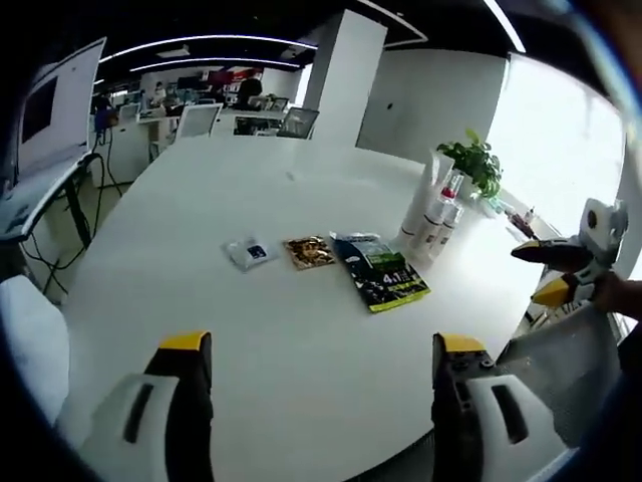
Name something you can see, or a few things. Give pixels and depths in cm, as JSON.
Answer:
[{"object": "gold foil sachet", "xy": [308, 251], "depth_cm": 31.0}, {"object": "round white tabletop", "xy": [201, 201], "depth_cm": 36.0}, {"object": "dark label", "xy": [257, 252], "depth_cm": 28.5}]

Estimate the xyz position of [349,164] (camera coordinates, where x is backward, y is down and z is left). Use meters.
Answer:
(-0.786, -0.301, -0.096)

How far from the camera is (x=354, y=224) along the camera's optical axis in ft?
1.336

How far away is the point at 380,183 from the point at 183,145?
800mm

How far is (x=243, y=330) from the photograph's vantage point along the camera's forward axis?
189 millimetres

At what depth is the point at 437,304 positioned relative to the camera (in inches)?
10.84

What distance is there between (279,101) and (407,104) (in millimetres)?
2223

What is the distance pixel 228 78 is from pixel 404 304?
439.8cm

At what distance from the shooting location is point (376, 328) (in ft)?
0.743

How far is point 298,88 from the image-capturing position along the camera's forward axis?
13.774ft

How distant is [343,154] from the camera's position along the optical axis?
92.1 centimetres

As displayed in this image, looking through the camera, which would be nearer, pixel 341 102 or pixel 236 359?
pixel 236 359

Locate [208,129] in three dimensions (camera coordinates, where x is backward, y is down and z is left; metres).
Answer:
(-1.432, -0.964, 1.003)

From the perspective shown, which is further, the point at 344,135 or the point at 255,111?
the point at 344,135

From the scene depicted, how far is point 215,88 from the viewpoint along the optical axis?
2.749m

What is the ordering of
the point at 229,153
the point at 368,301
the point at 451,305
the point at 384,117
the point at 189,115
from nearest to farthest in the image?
the point at 368,301
the point at 451,305
the point at 229,153
the point at 189,115
the point at 384,117

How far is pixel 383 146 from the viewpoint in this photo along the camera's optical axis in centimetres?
315.6

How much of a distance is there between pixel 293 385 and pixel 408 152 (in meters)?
3.266
